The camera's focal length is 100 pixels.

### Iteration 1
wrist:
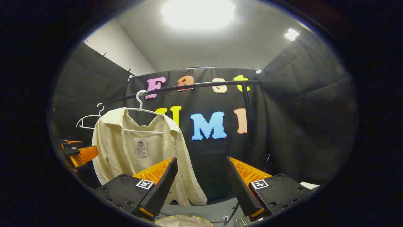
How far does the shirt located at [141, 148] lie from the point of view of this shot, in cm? roughly 33.6 cm
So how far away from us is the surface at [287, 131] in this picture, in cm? roughly 62.2 cm
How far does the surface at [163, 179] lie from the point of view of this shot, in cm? roughly 8.1 cm

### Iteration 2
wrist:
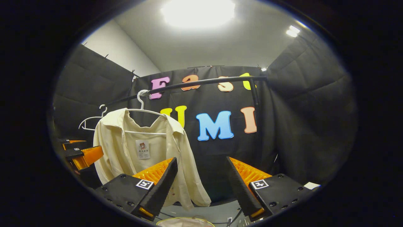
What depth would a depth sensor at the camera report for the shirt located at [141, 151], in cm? roughly 31.9 cm
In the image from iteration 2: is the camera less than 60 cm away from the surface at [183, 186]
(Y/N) Y

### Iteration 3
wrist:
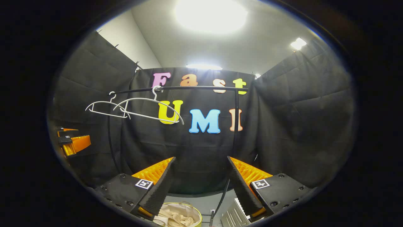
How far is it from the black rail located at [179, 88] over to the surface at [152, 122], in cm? roughly 74.9 cm
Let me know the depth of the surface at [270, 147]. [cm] roughly 77.1 cm
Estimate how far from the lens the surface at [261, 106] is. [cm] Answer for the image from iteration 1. roughly 96.0 cm
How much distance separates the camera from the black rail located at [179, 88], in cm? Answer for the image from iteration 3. roughly 46.7 cm
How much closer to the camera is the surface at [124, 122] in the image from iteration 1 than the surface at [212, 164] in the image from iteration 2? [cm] 53.2 cm
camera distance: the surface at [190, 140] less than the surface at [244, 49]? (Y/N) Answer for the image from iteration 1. Y
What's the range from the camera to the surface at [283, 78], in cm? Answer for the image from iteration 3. roughly 70.0 cm
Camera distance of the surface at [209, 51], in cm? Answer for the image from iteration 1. roughly 215.5 cm
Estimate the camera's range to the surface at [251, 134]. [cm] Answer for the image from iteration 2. roughly 88.0 cm
